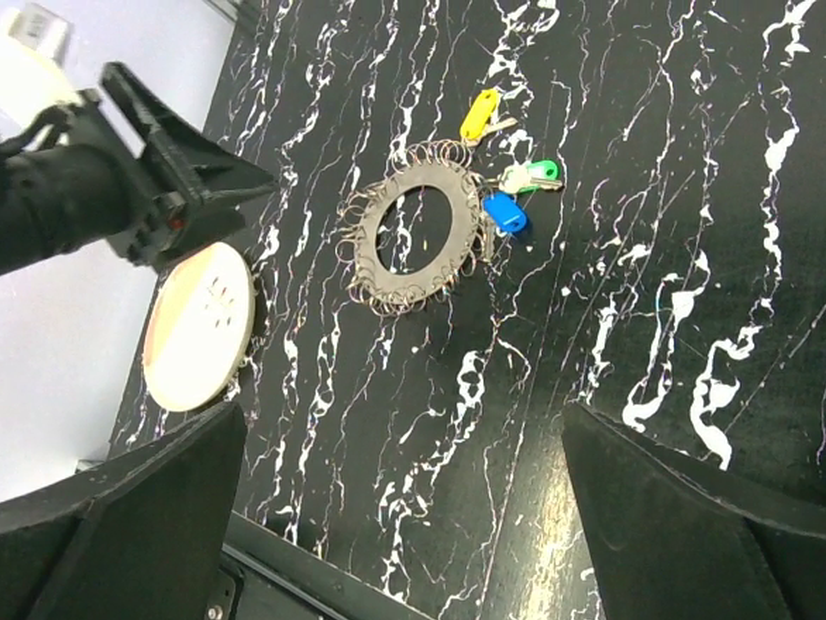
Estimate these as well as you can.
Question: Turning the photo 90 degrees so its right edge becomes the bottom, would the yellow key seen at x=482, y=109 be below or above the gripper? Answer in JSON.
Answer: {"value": "below"}

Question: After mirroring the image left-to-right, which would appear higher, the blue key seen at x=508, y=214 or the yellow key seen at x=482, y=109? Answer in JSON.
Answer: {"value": "the yellow key"}

